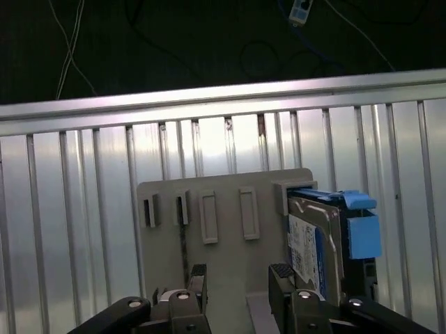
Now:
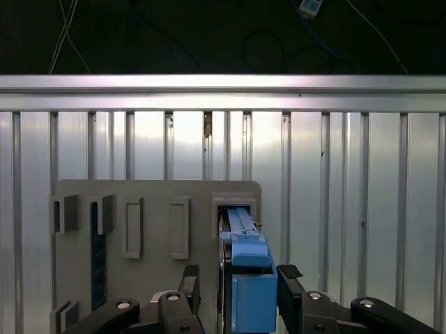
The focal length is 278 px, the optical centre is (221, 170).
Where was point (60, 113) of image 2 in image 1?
[134, 126]
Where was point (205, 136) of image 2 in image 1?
[259, 135]
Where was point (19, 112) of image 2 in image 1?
[98, 128]
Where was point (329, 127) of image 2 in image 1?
[361, 118]
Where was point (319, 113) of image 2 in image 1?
[352, 107]
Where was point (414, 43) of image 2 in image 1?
[397, 41]
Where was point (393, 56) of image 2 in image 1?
[379, 54]
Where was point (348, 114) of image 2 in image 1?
[375, 106]
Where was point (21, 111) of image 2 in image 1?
[100, 127]
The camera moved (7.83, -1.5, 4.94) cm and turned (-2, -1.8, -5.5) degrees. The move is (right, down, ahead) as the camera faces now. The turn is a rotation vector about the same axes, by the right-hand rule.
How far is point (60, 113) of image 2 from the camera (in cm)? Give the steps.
Match in image 1: (134, 126)
Lens distortion: small
With the camera's turn undone = (134, 126) rotated by (2, 1.8, 5.5) degrees = (148, 109)
Parallax in x = 148 - 60 = 88 px
Pixels from centre = 148 - 221 = -73 px
Depth = (focal length * move right - pixels from centre * move ahead) / parallax = (278 * 7.83 - (-73) * 4.94) / 88 = (2176.74 - (-360.62)) / 88 = 2537.36 / 88 = 28.8 cm
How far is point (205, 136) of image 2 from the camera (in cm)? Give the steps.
Match in image 1: (259, 135)
Lens distortion: small
With the camera's turn undone = (259, 135) rotated by (2, 1.8, 5.5) degrees = (272, 129)
Parallax in x = 272 - 205 = 67 px
Pixels from centre = 272 - 221 = 51 px
Depth = (focal length * move right - pixels from centre * move ahead) / parallax = (278 * 7.83 - 51 * 4.94) / 67 = (2176.74 - 251.94) / 67 = 1924.8 / 67 = 28.7 cm
